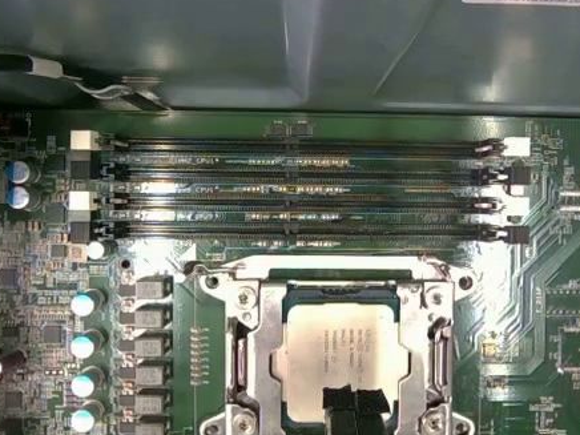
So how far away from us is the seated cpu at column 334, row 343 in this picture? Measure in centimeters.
19.1 centimeters
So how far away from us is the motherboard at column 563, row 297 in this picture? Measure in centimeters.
19.7 centimeters
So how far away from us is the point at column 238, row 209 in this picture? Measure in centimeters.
19.8 centimeters
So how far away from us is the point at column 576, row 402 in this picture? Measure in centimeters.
19.8 centimeters
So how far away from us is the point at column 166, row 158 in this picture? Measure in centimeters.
19.7 centimeters
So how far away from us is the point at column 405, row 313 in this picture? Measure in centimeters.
19.1 centimeters
